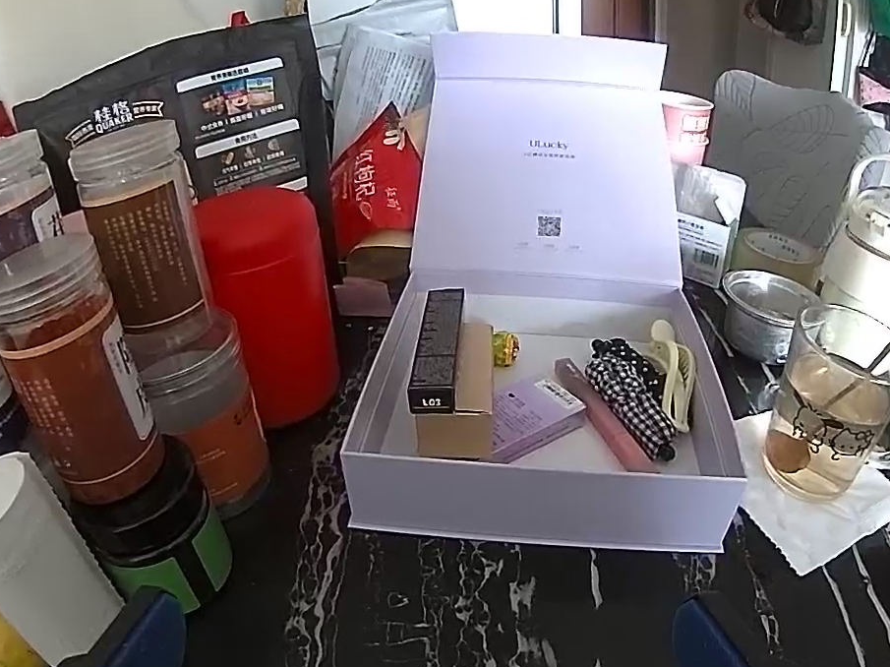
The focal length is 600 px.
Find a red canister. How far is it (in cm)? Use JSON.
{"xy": [259, 233], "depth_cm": 34.5}
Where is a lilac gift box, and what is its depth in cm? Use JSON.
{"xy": [549, 203], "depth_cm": 47.7}
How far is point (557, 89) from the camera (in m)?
0.51
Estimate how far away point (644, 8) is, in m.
3.02
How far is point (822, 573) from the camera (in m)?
0.30
